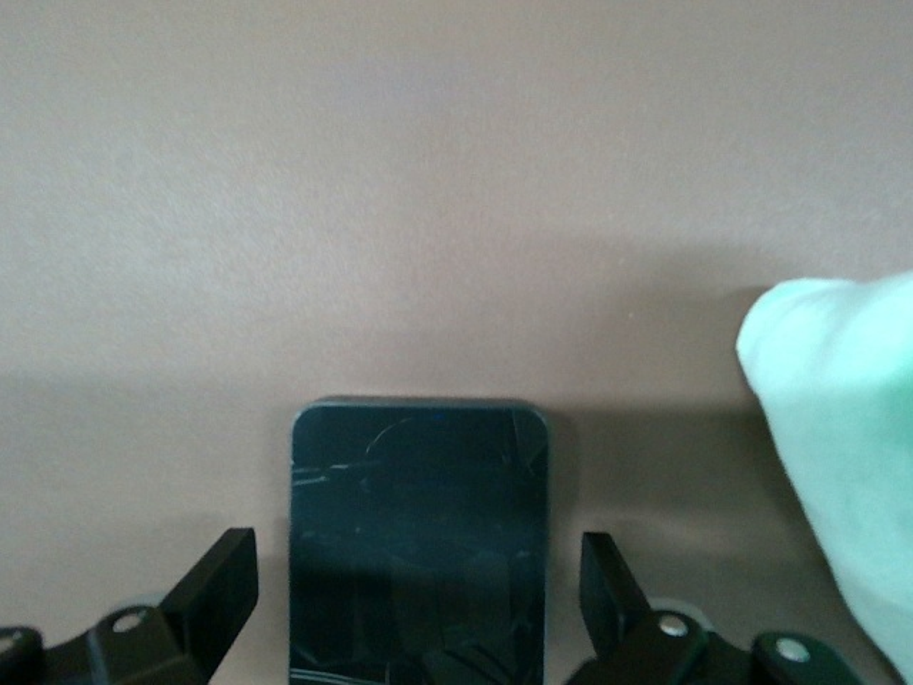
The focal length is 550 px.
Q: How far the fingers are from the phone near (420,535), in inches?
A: roughly 0.5in
